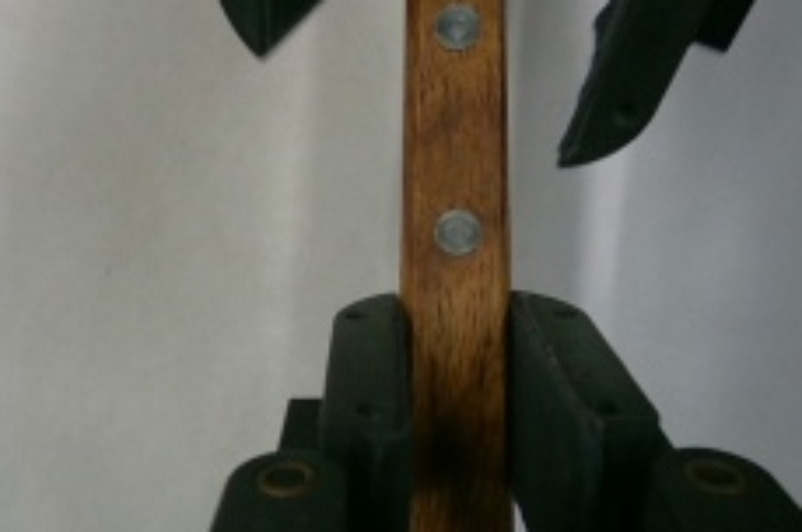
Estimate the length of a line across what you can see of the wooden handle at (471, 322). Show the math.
Real size ≈ 1.1 cm
Opposite edges: (411, 322), (506, 322)
Size in pixels = 506 - 411 = 95 px
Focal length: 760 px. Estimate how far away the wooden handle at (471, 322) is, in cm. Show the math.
Distance = focal length × real size / size in pixels = 760 × 1.1 / 95 = 8.8 cm
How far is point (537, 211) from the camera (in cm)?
14.6
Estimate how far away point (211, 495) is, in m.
0.152
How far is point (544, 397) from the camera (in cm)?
7.7
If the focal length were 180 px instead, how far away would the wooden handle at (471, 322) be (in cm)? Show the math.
Distance = focal length × real size / size in pixels = 180 × 1.1 / 95 = 2.1 cm
